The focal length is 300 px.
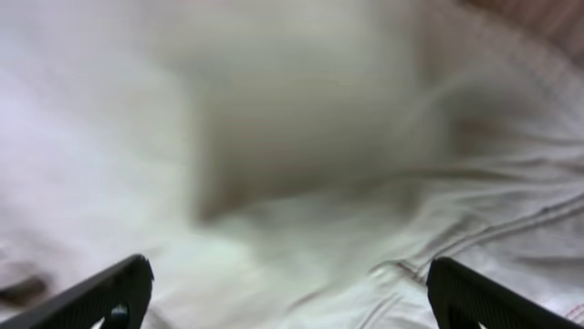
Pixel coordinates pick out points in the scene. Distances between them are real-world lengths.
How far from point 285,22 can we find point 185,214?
0.384ft

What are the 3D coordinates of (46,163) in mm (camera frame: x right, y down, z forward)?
(-152, 0, 183)

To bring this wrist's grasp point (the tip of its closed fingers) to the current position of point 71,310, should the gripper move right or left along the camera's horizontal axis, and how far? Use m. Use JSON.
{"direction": "left", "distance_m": 0.046}

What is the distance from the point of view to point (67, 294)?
64 mm

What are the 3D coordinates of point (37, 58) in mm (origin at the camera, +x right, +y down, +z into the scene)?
(-127, -53, 148)

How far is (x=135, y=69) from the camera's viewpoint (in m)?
0.136

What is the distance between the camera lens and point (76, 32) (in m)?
0.135

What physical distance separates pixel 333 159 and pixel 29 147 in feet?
0.614

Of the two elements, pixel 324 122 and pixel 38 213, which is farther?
pixel 38 213

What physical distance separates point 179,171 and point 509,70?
14.8cm

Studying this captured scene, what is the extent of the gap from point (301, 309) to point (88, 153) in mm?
156

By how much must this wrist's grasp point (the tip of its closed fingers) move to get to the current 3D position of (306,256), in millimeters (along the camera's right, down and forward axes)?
(9, 15, 64)

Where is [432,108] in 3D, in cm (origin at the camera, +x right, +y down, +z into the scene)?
(5.3, -2.0, 10.9)

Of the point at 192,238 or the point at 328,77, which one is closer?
the point at 328,77

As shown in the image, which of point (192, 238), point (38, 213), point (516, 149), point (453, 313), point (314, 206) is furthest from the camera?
point (38, 213)

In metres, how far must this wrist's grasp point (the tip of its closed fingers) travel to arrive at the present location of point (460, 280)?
0.049

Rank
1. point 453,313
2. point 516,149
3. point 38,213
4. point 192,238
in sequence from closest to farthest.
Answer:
1. point 453,313
2. point 516,149
3. point 192,238
4. point 38,213

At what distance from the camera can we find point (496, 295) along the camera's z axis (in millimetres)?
66

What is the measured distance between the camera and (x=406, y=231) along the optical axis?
0.135 m

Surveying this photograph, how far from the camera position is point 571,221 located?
0.363ft

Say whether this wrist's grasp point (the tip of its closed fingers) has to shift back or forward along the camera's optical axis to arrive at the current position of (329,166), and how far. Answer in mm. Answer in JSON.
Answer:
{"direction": "forward", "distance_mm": 36}

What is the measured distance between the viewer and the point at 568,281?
122mm

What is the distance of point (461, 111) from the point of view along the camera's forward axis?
4.15 inches

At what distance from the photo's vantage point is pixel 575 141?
9.9 centimetres

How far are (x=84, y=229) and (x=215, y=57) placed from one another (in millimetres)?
166

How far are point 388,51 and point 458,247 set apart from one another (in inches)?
3.56

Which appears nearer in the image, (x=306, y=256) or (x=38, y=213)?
(x=306, y=256)
